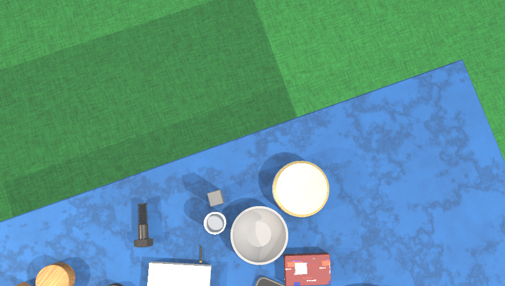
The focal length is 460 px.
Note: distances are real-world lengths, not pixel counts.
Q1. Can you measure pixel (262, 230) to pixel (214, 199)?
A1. about 0.101 m

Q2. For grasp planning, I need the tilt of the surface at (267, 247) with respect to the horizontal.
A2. about 37 degrees

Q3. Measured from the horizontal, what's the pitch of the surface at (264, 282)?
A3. about 1 degree

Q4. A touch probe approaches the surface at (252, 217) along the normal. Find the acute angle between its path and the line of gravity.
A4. about 41 degrees

